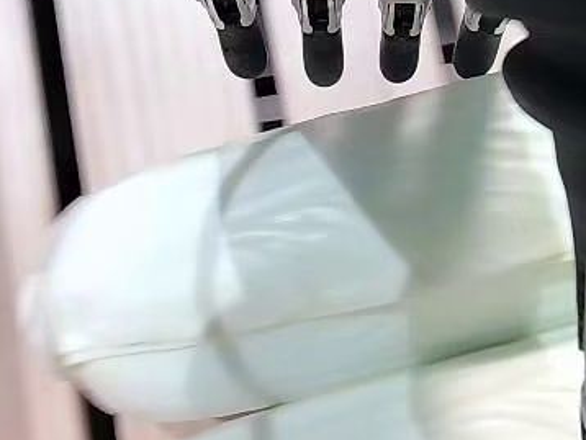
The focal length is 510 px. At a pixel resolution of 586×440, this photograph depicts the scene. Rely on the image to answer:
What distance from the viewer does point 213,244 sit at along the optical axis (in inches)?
5.49

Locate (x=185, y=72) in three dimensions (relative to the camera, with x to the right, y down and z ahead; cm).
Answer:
(-4.0, -5.5, 19.8)

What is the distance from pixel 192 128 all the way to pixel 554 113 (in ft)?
0.522

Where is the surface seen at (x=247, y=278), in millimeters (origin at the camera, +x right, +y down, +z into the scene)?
(-11, 15, 137)

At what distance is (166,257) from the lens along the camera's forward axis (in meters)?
0.141

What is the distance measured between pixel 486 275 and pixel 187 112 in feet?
0.409

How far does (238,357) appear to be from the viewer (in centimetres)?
14.1

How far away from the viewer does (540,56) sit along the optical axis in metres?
0.054

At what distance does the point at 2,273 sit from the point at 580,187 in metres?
0.200

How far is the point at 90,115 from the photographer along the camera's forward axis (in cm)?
20.1

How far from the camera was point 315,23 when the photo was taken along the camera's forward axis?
0.152m

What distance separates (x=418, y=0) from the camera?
13.6 centimetres

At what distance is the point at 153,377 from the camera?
0.465ft

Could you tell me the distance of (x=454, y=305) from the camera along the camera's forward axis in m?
0.134

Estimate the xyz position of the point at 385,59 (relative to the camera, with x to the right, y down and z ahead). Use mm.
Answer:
(31, -54, 166)

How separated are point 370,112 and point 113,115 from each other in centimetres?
11.3

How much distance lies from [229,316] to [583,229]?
0.098 metres

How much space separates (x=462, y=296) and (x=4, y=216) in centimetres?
16.5
